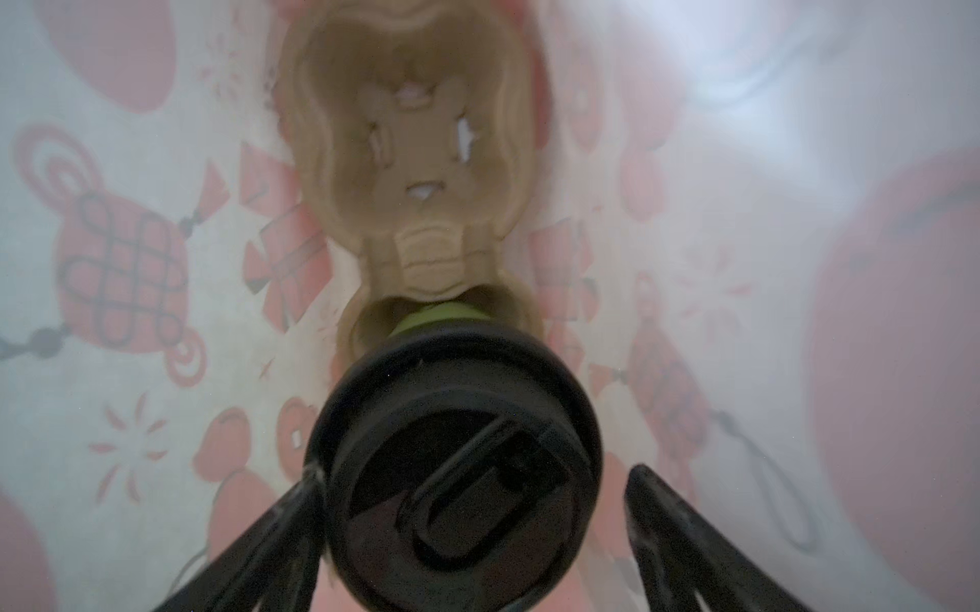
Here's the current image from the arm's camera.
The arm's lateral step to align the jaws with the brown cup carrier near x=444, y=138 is 1 cm to the left.
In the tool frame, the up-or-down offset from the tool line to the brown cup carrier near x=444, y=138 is 8 cm up.
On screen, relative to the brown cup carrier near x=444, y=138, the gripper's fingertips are lower.
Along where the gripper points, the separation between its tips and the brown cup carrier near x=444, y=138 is 9 cm.
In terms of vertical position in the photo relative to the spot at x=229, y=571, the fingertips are further up.
